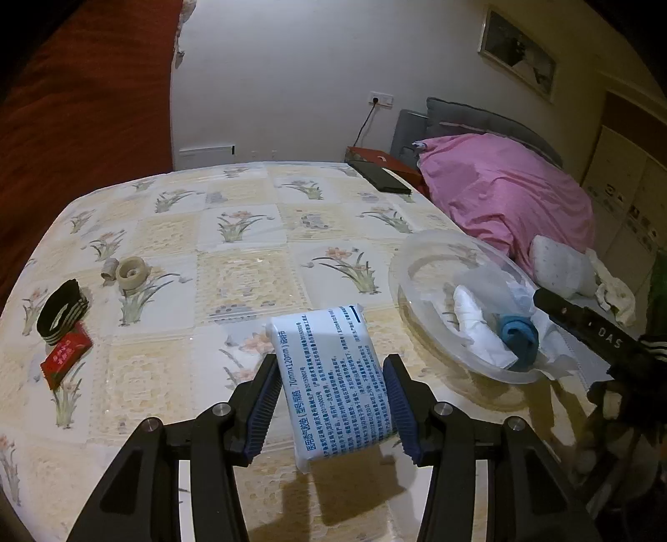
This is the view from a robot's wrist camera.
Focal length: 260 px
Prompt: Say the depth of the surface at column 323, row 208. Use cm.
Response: About 36.7cm.

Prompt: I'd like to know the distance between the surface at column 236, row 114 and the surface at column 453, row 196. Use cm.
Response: About 140.1cm.

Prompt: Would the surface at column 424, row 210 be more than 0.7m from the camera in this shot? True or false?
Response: False.

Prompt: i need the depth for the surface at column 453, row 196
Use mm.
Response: About 1099mm.

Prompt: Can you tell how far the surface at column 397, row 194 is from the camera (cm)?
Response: About 46.8cm.

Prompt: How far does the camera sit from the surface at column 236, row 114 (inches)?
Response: About 50.3in.

